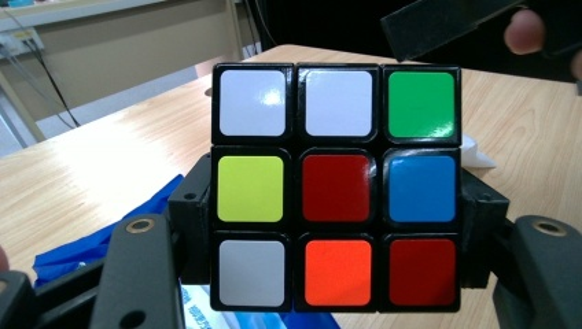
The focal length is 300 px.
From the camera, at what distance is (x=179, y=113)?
422 mm

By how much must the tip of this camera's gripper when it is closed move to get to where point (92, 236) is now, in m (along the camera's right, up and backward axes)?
(-0.150, -0.049, -0.098)

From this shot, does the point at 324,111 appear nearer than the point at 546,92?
Yes

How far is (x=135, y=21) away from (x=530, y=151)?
1584 mm

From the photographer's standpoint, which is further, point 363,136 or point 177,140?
point 177,140

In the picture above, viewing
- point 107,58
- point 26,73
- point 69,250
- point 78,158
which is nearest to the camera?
point 69,250

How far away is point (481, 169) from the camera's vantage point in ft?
0.876

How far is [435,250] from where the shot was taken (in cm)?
6.8

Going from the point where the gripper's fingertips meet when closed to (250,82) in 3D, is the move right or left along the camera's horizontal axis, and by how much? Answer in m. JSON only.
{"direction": "left", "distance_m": 0.019}

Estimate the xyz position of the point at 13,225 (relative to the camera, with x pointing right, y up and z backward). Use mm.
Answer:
(-248, -54, -264)

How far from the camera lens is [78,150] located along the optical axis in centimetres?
36.4

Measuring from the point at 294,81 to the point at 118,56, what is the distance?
5.229 feet

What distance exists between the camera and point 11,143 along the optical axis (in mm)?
1328

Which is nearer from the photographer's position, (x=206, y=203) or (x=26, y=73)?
(x=206, y=203)

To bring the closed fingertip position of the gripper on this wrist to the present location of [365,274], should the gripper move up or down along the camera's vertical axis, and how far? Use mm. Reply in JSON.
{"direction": "down", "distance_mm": 23}

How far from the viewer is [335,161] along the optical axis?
0.069 metres

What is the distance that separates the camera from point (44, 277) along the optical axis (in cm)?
17.4

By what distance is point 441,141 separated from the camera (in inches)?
2.73

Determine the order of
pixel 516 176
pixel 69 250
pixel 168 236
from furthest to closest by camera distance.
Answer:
pixel 516 176
pixel 69 250
pixel 168 236

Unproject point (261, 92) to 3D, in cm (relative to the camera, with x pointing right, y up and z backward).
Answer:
(-0.7, 1.7, -7.0)

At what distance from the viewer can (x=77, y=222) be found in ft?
0.847

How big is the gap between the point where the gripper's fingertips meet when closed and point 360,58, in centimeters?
48.7

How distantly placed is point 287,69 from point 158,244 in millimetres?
48

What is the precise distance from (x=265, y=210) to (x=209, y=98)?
42.0 centimetres

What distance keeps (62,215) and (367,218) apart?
0.302m

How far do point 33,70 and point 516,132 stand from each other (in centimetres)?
154.3

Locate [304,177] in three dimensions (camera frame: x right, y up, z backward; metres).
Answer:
(0.003, -0.003, -0.070)
